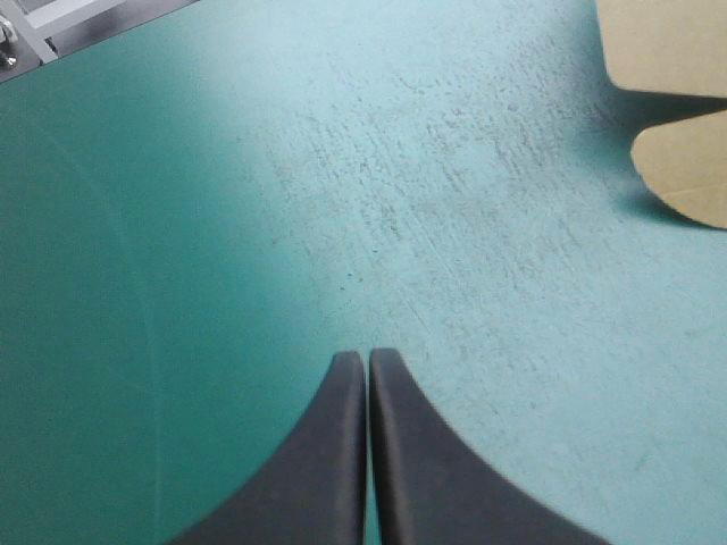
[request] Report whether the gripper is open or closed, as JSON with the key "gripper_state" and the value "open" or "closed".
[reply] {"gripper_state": "closed"}
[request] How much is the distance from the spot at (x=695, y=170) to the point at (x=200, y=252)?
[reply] About 15.8 inches.
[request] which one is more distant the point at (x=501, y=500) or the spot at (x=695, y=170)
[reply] The spot at (x=695, y=170).
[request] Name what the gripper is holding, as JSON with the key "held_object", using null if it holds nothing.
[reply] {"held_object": null}
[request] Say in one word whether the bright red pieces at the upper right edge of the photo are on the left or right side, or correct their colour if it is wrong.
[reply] Tan
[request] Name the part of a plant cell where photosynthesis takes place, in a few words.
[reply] The chloroplast
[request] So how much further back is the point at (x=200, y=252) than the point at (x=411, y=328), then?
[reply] About 2.7 inches.
